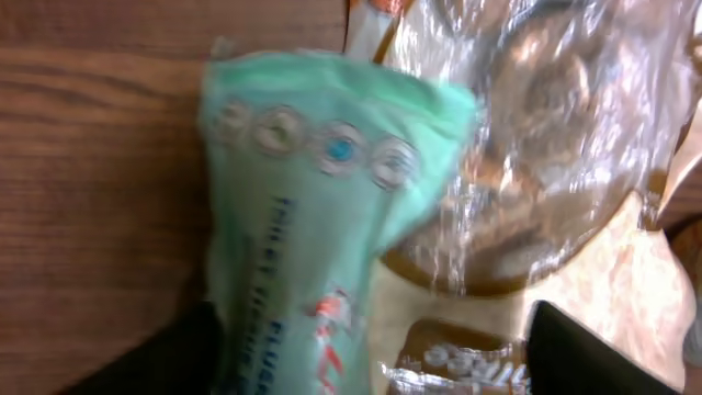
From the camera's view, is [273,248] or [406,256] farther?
[406,256]

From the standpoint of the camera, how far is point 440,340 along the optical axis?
0.110m

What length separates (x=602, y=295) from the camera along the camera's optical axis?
0.374ft

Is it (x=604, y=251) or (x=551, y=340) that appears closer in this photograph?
(x=551, y=340)

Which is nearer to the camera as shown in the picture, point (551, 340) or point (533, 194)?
point (551, 340)

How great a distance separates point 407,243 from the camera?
112mm

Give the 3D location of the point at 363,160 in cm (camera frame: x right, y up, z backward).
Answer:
(0.2, 0.8, -7.3)

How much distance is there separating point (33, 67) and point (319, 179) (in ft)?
0.359

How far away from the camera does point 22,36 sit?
11.1 cm

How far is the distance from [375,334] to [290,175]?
0.062 meters

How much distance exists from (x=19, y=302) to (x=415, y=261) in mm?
135

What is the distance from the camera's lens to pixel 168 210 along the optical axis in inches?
4.83

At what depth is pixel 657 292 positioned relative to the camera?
0.116 meters

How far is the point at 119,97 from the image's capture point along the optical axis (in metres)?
0.116

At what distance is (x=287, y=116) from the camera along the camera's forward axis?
7.6cm

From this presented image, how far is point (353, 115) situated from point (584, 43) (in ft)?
0.267

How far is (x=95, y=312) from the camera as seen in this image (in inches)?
4.88

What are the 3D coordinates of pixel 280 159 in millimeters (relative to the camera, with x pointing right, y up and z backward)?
(-15, 8, -75)

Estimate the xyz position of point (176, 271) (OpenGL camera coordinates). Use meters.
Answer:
(-0.062, -0.026, -0.126)

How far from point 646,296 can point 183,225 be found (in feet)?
0.518

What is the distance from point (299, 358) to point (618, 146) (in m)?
0.116
